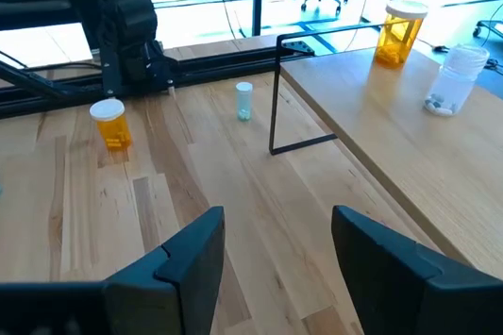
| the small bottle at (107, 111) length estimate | 7.4 cm |
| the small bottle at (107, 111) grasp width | 3.9 cm |
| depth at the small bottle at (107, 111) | 42.5 cm |
